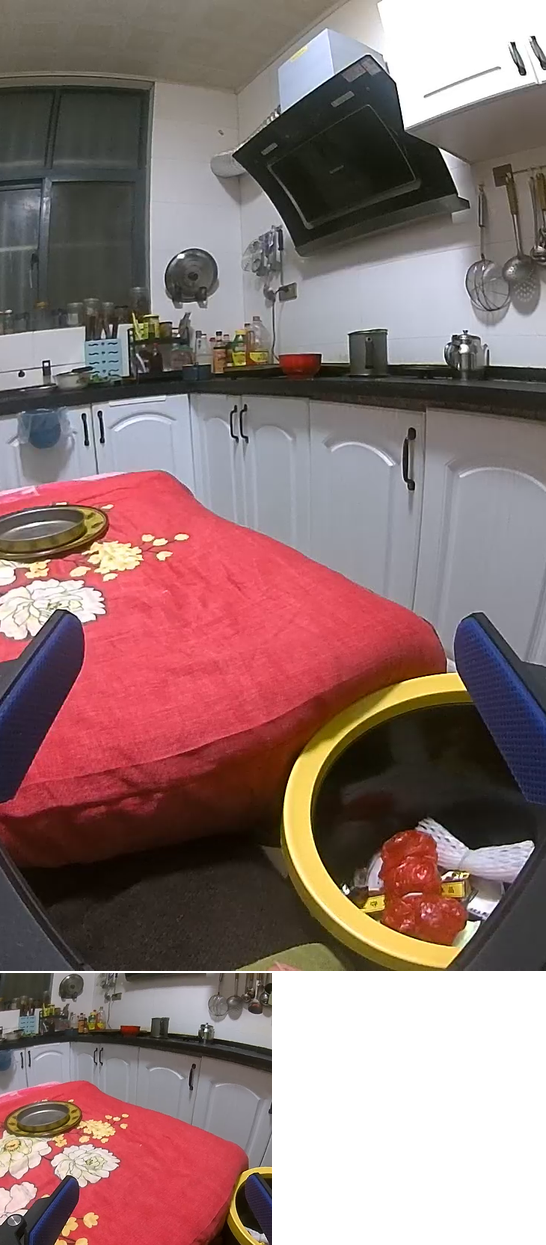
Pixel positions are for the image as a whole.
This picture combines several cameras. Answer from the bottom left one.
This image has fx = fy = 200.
The z-distance from the camera to the red flowered cloth @ x=143, y=1177 is 30.4 centimetres.
The photo places point x=232, y=1084 at a depth of 79.1 centimetres.
Of point x=21, y=1108 and point x=37, y=1174, the one farther from the camera is point x=21, y=1108.
